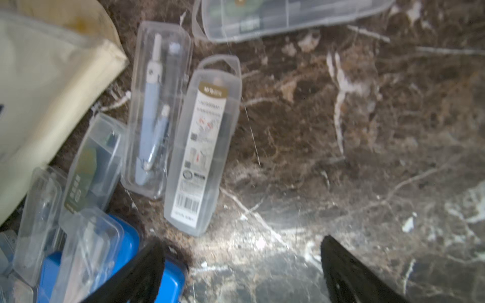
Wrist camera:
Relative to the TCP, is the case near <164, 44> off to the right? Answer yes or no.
No
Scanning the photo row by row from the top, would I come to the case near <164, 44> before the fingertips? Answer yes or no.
Yes
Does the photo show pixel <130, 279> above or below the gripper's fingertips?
Below
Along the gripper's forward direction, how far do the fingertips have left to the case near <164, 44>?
About 10.1 cm
